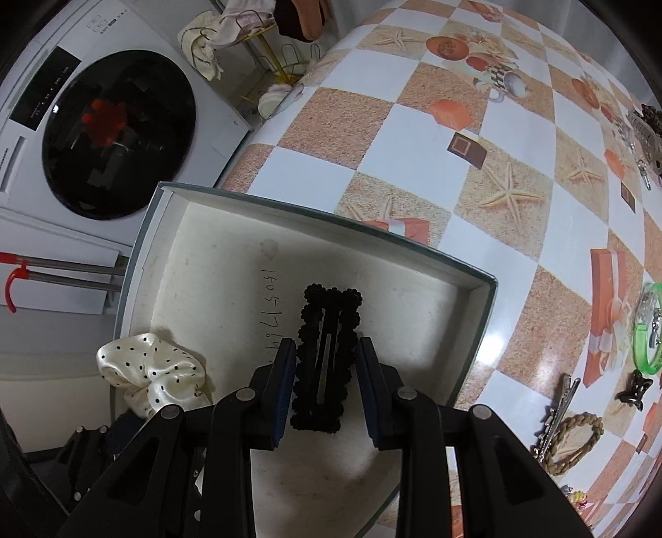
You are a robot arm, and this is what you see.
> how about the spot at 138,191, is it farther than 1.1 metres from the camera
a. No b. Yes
a.
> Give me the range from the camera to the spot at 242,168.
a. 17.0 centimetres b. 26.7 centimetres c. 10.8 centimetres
a.
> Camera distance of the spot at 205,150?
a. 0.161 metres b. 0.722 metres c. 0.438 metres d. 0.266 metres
b.
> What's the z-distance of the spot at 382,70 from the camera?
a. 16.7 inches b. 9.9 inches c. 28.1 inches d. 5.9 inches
d.
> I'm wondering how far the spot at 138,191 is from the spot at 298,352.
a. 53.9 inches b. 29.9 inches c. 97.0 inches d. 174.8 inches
b.
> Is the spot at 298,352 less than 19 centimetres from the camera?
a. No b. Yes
b.
